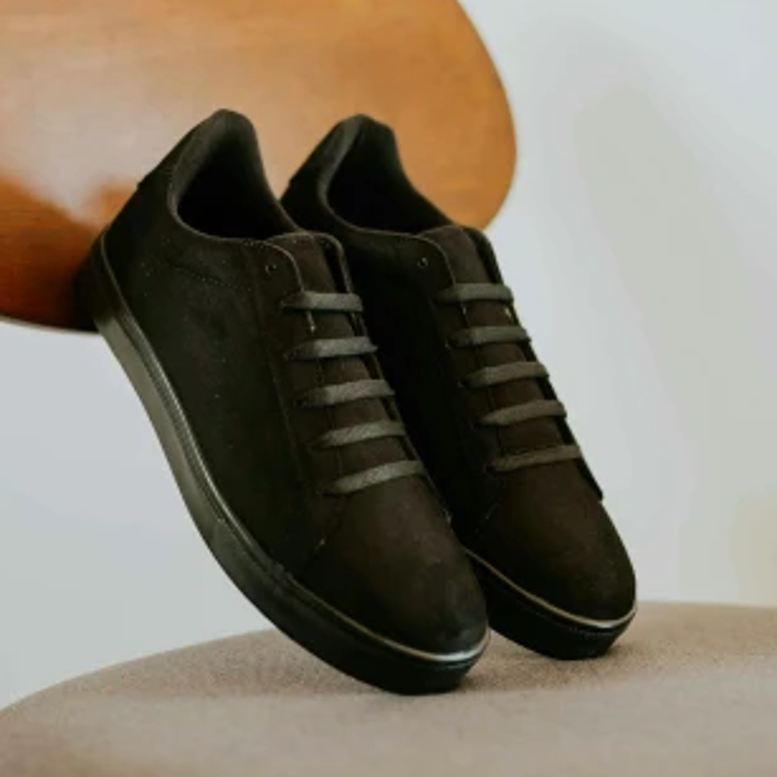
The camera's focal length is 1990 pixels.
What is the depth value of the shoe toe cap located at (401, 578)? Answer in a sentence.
The shoe toe cap located at (401, 578) has a depth from the camera of 85.8 cm.
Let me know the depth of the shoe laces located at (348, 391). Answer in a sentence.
The shoe laces located at (348, 391) sits 91.1 cm from the camera.
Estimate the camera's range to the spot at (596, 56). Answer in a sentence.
The spot at (596, 56) sits 136.0 cm from the camera.
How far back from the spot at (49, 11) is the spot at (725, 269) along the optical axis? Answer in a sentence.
Seen from the camera, the spot at (725, 269) lies further off than the spot at (49, 11) by about 26.6 cm.
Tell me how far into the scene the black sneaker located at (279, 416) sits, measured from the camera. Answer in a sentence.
The distance from the camera to the black sneaker located at (279, 416) is 90.9 cm.
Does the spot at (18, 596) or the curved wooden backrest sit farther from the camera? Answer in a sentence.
Seen from the camera, of the spot at (18, 596) and the curved wooden backrest the further one is the spot at (18, 596).
